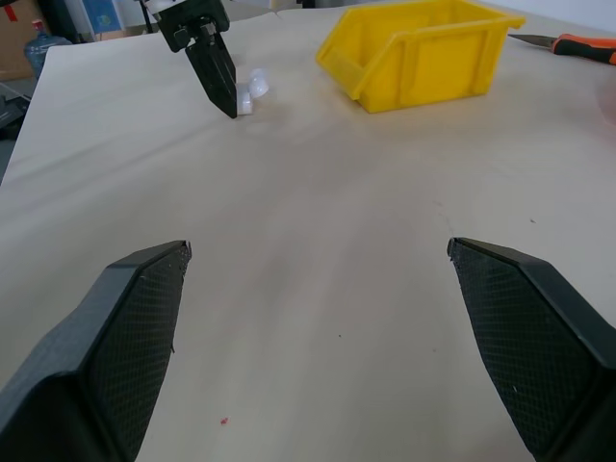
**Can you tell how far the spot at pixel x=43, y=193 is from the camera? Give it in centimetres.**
approximately 31.4 centimetres

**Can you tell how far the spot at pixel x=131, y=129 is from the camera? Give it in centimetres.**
approximately 39.3 centimetres

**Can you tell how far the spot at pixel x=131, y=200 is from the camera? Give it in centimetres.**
approximately 30.2 centimetres

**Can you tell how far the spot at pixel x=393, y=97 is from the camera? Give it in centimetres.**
approximately 38.6 centimetres

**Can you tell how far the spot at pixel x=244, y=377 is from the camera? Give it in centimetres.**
approximately 18.5 centimetres

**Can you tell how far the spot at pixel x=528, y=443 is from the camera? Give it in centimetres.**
approximately 7.0 centimetres

